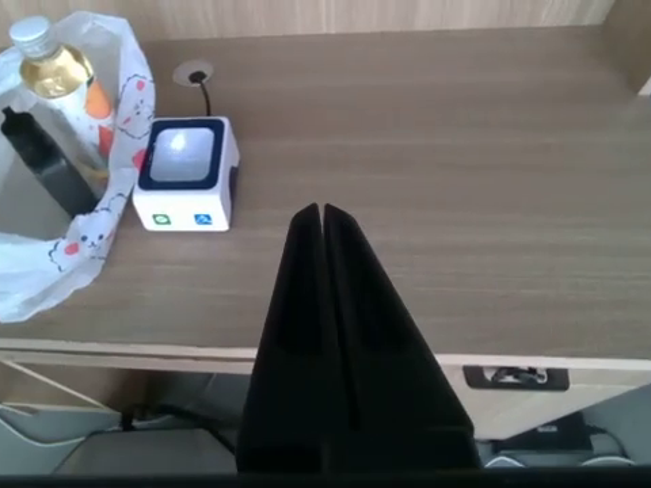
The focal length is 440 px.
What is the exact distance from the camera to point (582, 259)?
0.456 m

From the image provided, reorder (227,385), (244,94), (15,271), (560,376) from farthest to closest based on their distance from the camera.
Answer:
(227,385)
(244,94)
(560,376)
(15,271)

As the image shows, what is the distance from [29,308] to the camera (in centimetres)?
40.0

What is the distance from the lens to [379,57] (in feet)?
2.037

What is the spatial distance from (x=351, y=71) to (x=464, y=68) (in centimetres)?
14.7

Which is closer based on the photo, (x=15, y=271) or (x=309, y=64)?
(x=15, y=271)

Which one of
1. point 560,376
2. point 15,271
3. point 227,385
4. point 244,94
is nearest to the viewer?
point 15,271

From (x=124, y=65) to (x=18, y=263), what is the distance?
225 millimetres

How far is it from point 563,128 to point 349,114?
0.819ft

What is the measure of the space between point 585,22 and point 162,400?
1.100 metres

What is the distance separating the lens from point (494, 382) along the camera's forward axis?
0.478 meters

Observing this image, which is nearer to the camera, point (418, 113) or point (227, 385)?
point (418, 113)

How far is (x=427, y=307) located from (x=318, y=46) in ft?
1.351

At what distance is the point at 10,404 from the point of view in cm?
94.8

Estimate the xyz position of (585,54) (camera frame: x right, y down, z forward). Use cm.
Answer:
(33.7, -24.8, 61.6)

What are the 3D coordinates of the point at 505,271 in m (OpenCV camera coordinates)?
(0.171, 0.027, 0.449)

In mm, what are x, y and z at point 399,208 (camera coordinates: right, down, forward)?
(77, -38, 487)

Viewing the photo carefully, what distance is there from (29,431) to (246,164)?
98.9 centimetres

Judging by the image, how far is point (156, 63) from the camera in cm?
62.8

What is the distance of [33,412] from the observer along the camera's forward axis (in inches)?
41.33

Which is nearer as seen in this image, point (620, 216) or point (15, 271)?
point (15, 271)

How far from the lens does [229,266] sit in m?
0.450

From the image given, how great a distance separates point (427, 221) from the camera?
47.8 cm
